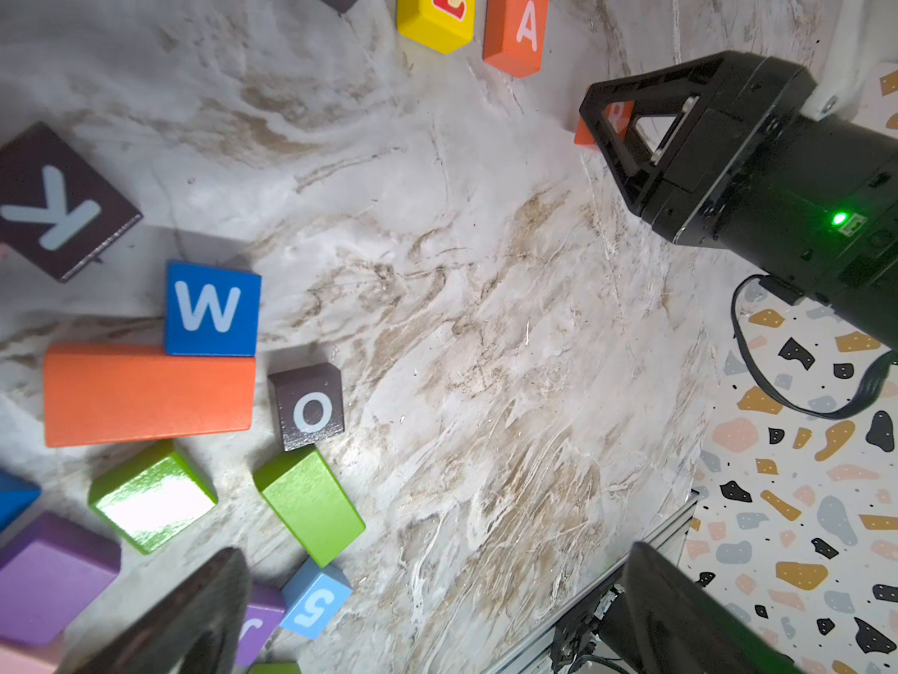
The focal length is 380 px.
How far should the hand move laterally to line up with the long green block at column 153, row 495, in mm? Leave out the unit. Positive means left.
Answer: 104
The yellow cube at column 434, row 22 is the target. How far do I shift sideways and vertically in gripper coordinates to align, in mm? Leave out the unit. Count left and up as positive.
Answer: (1, 131)
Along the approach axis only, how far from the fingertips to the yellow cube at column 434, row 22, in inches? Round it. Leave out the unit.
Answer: 5
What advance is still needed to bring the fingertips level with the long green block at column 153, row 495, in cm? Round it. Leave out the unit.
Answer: 4
